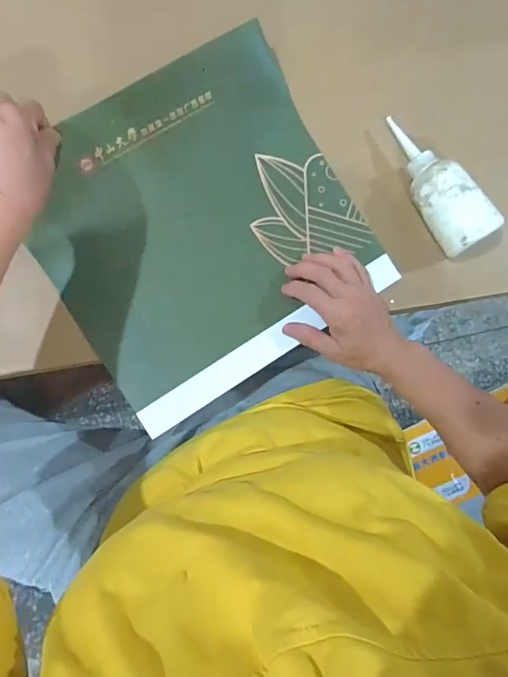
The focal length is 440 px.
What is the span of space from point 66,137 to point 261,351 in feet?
0.93

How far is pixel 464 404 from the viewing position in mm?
412

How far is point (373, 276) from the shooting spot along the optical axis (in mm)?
506

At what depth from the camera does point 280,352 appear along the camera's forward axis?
474mm

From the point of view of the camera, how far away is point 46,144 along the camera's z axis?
1.211 ft

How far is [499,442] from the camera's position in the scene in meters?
0.40

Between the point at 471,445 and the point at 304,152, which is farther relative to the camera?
the point at 304,152

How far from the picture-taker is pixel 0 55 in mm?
470

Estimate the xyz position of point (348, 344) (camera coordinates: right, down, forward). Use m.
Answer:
(0.096, 0.006, 0.448)

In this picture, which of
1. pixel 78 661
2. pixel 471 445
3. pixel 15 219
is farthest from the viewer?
pixel 471 445

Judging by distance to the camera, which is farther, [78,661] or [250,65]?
[250,65]

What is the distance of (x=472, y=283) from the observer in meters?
0.52

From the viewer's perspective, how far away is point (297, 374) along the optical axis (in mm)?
545

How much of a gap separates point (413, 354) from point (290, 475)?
0.21m

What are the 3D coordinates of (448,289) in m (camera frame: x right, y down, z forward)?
(0.227, -0.057, 0.520)

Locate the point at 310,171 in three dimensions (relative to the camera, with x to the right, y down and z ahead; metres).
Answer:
(0.063, -0.187, 0.496)

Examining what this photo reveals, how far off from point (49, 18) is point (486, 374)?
1234 millimetres

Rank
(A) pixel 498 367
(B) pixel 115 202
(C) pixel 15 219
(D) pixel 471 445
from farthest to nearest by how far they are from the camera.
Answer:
(A) pixel 498 367 > (B) pixel 115 202 > (D) pixel 471 445 > (C) pixel 15 219

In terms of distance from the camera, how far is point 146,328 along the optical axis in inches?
18.72

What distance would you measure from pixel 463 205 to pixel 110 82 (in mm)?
400

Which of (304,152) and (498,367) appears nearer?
(304,152)

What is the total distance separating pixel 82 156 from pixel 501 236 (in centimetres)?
45.9

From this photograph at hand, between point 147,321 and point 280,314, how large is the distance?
149 millimetres
